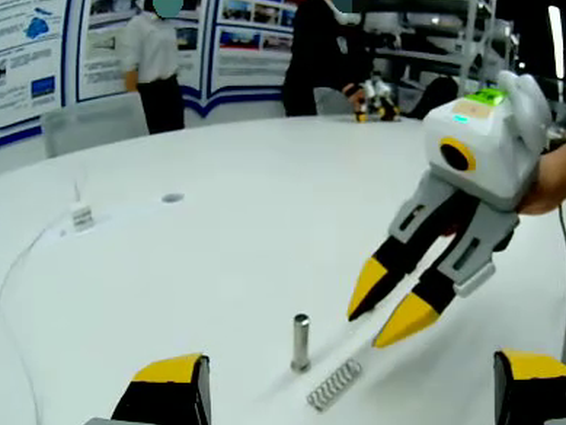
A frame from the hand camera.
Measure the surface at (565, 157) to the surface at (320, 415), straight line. 0.282 m.
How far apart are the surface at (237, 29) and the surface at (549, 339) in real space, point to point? 2.579 m.
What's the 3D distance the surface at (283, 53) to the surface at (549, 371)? 2.846 m.
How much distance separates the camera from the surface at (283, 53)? 2.497 m.
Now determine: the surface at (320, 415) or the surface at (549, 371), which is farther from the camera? The surface at (320, 415).
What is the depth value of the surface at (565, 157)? 0.166 m.
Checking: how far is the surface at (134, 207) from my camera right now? 0.493 m.
